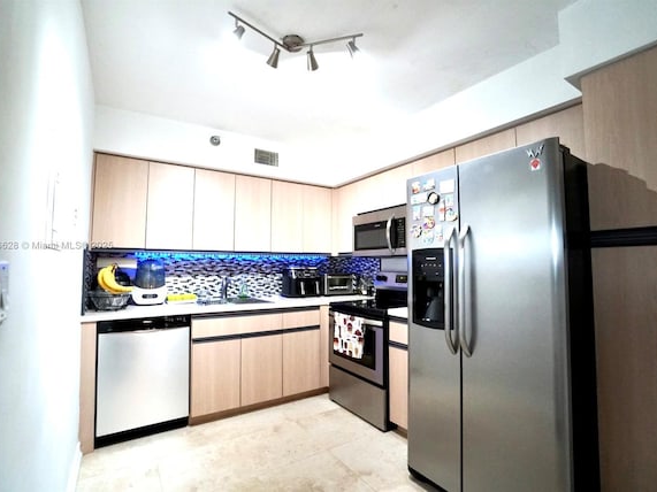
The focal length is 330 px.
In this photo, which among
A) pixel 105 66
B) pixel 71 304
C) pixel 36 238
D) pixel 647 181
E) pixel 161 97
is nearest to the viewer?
pixel 36 238

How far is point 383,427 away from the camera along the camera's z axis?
2.56 metres

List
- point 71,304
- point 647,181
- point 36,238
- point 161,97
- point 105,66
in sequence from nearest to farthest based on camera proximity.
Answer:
point 36,238, point 647,181, point 71,304, point 105,66, point 161,97

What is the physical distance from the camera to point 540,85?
198cm

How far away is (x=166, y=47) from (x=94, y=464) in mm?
2685

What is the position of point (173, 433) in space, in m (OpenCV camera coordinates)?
(-1.19, 1.45, 2.55)

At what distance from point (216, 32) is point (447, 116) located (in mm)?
1724

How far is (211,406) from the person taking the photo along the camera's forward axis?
2716mm

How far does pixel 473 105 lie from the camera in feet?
7.79

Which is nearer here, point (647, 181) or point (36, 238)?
point (36, 238)

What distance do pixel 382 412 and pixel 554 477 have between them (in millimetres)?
1361

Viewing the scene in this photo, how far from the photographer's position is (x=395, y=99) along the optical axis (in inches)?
102

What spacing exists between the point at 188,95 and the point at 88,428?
2.51 meters

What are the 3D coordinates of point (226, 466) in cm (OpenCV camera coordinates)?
(-66, 143, 214)

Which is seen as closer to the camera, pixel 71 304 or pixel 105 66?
pixel 71 304

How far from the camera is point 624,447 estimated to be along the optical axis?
1.45 metres

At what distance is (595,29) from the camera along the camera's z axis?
5.15 feet

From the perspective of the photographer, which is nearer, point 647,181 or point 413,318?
point 647,181

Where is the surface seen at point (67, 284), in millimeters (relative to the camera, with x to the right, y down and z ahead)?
(-1311, 194, 1673)

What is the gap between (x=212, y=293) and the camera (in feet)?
11.3

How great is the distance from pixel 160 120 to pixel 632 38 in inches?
127

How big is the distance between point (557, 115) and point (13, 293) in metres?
2.58

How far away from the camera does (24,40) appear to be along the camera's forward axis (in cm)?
85
